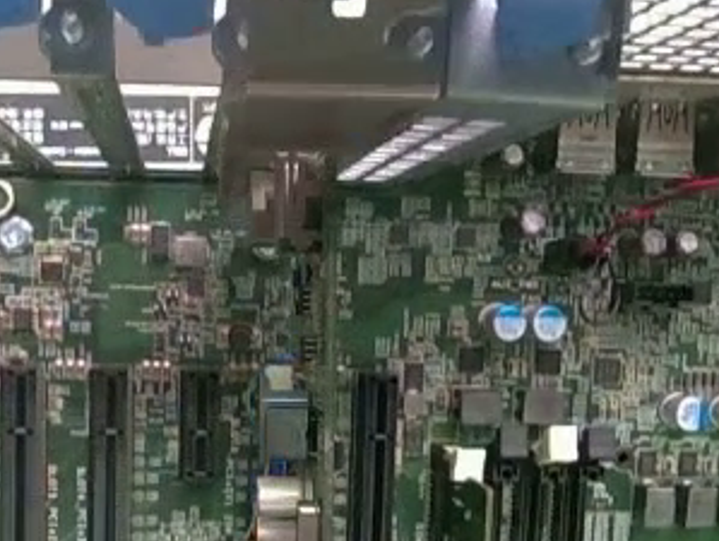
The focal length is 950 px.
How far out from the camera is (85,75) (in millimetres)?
112

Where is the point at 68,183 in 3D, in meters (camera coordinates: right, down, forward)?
(-0.067, -0.020, 0.214)

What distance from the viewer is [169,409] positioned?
0.22 m

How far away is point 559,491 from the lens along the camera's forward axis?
0.23 metres

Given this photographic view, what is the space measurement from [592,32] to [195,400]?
0.13m

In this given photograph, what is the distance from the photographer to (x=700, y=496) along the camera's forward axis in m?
0.23

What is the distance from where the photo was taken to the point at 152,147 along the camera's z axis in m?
0.18

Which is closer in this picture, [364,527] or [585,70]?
[585,70]

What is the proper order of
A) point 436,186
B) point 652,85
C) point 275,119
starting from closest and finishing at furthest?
point 275,119 → point 652,85 → point 436,186

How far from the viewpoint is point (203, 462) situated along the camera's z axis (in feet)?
0.69

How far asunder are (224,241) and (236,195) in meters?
0.01

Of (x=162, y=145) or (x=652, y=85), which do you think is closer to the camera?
(x=162, y=145)

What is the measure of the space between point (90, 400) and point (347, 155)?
8.5cm

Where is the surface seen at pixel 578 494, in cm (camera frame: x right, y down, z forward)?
(5.1, 5.3, 22.9)

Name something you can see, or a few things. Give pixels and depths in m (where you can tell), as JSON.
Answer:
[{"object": "green motherboard", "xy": [157, 294], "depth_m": 0.217}, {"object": "metal bracket", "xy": [280, 171]}]

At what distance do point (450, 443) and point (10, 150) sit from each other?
0.397 ft

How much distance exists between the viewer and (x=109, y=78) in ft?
0.37

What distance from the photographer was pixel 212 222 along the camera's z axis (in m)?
0.22
